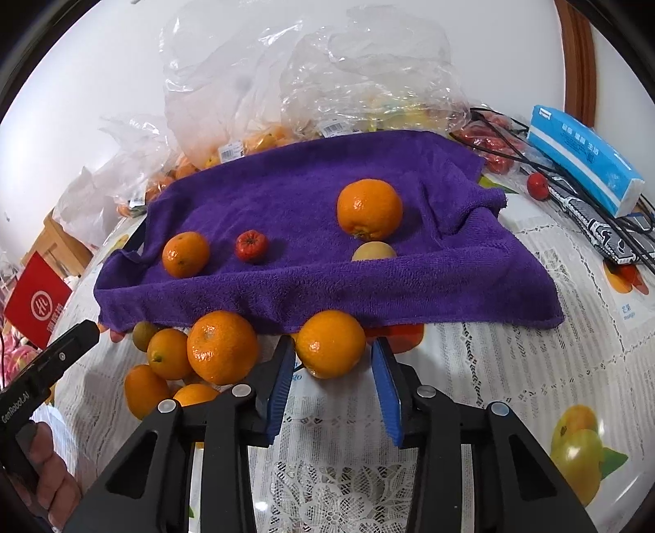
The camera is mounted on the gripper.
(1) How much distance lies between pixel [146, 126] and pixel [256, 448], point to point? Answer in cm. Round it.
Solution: About 38cm
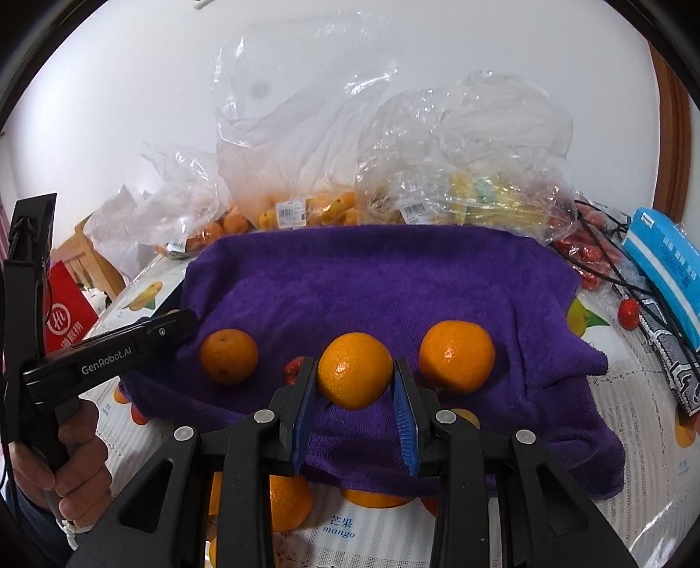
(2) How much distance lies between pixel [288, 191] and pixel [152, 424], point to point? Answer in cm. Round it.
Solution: About 30cm
